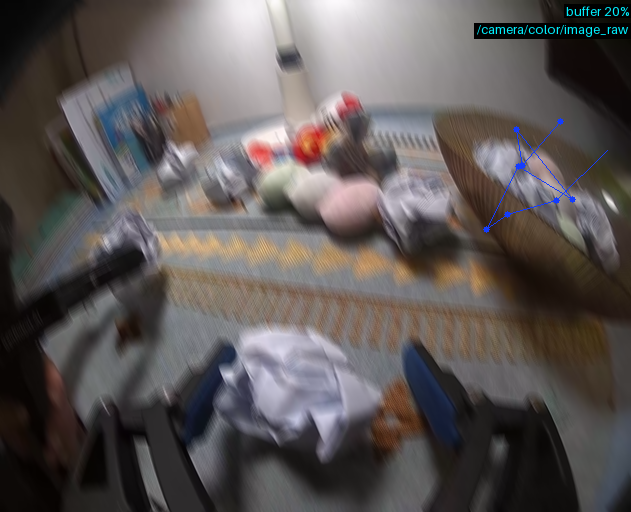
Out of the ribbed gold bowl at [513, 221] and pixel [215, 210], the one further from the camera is pixel [215, 210].
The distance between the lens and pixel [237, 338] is 0.138m.
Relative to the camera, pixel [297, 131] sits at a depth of 0.229m.
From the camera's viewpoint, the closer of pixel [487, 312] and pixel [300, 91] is pixel [487, 312].
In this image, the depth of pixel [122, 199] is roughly 0.355m.
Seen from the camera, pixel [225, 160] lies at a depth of 0.230m.
